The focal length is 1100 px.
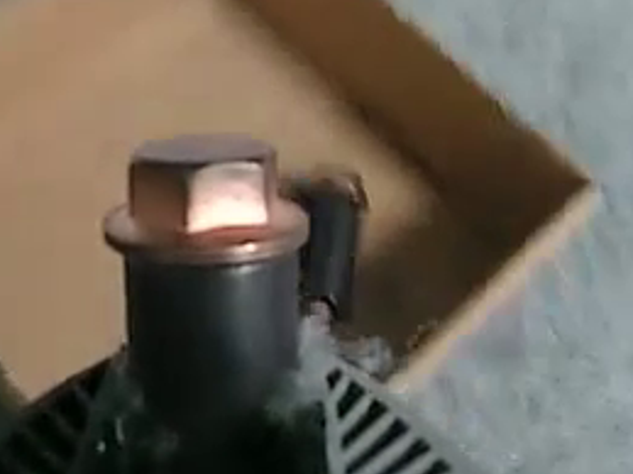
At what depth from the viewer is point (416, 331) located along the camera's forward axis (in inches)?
13.23

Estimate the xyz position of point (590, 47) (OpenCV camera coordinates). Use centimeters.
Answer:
(9.7, -6.8, 40.4)

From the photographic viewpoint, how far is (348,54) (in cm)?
34.7

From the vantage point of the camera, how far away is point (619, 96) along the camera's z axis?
0.397m

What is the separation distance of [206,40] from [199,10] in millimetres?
11

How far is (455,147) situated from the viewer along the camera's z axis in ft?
1.105

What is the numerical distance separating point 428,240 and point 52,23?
0.439ft

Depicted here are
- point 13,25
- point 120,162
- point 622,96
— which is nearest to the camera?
point 13,25

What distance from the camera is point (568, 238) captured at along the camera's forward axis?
366 millimetres

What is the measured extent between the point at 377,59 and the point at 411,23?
0.068ft

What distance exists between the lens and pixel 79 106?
0.344 m

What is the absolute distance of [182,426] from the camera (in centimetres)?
11.3

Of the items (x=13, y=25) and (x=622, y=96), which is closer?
(x=13, y=25)

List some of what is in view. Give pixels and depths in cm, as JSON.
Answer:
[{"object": "black sleeve", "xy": [213, 340], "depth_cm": 11.0}]

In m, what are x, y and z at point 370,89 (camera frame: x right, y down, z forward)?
(0.017, -0.047, 0.349)

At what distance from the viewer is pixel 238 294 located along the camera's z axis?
10.8 cm

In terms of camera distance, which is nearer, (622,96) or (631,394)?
(631,394)

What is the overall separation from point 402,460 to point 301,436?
0.042 ft
